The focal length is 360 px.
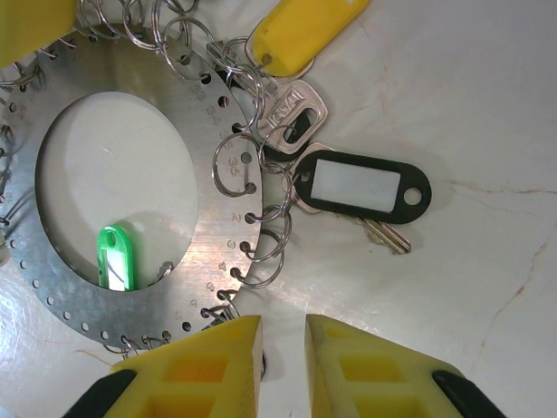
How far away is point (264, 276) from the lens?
0.476 feet

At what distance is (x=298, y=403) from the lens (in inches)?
5.90

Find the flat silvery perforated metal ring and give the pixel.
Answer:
(186,160)

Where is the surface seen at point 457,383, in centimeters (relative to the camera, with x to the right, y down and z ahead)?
(3.1, 3.0, 6.0)

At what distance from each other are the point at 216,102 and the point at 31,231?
116mm

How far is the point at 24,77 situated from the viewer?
159 mm

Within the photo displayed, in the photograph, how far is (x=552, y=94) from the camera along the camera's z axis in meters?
0.11

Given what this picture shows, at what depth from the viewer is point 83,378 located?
7.14 inches

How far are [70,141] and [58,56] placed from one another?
3.6 cm

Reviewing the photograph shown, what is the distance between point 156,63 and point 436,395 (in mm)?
142

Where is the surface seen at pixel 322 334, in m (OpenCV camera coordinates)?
(0.010, 0.028, 0.079)

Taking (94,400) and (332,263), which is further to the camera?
(332,263)

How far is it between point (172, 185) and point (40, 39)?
67 mm

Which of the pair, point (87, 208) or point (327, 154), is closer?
point (327, 154)

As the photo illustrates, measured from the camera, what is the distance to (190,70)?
5.43 inches

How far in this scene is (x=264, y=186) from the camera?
13.9 cm

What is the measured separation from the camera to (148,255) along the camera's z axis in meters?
0.16
